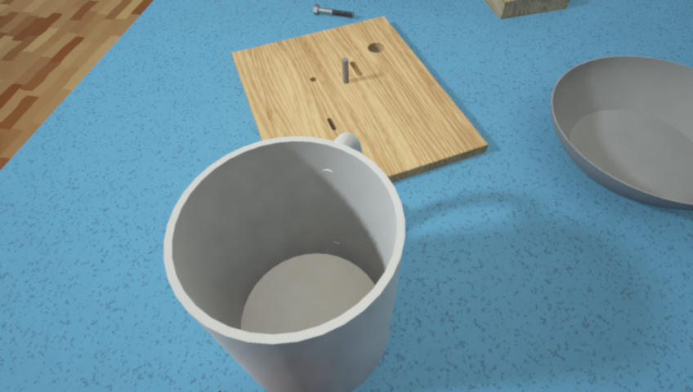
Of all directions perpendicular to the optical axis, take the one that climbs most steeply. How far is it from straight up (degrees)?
54
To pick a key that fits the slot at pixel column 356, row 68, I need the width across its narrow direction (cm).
0.6
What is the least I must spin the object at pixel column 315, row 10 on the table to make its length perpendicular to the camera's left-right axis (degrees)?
69
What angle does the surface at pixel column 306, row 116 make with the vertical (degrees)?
90
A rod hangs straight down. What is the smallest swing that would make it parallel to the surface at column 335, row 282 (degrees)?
90
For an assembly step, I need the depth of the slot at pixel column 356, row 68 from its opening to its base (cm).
0.6
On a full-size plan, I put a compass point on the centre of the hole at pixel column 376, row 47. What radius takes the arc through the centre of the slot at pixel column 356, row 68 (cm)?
3.7
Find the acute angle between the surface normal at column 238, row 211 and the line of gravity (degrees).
90
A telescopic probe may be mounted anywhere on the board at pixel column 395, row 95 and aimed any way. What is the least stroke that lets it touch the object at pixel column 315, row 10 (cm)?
1.9
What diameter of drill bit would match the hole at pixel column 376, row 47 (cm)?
1.6
